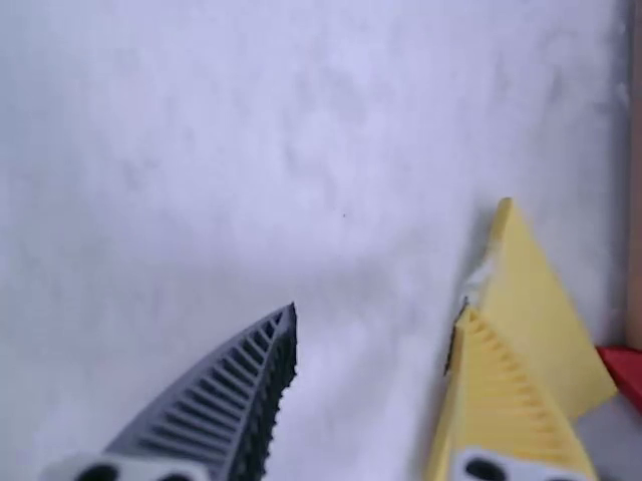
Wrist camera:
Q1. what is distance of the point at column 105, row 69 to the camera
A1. Close to 5.7 inches.

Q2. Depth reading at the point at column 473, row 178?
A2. It's roughly 5.7 inches from the lens.

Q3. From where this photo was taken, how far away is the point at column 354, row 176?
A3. Its depth is about 5.7 inches.

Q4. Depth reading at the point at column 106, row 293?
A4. It's roughly 5.7 inches from the lens.

